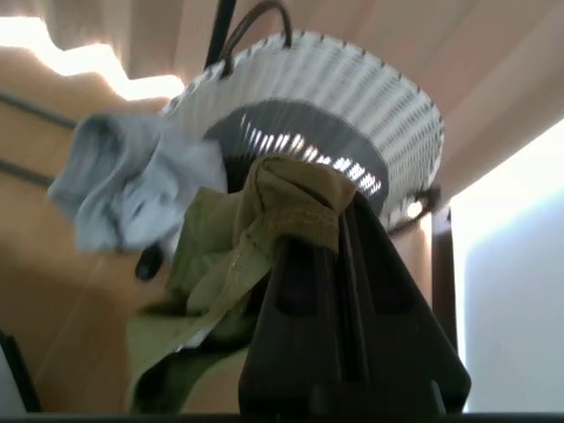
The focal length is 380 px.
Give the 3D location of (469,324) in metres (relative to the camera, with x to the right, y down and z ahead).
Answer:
(0.442, 0.267, 0.864)

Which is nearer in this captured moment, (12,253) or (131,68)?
(12,253)

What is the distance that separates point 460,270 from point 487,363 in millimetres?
234

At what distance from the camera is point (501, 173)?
901 mm

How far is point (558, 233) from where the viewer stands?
718 mm

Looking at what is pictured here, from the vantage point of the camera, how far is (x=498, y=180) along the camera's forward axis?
0.903 meters

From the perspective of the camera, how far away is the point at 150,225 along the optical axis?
386mm

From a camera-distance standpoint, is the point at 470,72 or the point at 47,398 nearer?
the point at 47,398

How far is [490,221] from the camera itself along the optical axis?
0.892 metres

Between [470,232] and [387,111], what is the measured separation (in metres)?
0.458

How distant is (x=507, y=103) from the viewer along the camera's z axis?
83.1cm

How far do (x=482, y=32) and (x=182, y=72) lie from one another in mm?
662

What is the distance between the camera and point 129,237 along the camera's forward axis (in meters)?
0.391

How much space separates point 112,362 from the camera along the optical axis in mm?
687

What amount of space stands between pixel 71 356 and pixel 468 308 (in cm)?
83.9

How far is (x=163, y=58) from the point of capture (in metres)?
0.892

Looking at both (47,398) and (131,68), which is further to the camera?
(131,68)

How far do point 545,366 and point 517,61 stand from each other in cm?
60.3

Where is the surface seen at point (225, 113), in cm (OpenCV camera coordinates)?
(-9.5, -16.5, 64.4)

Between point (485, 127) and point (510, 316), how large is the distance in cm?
44.7

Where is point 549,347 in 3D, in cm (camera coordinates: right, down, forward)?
(49.7, 25.3, 67.0)
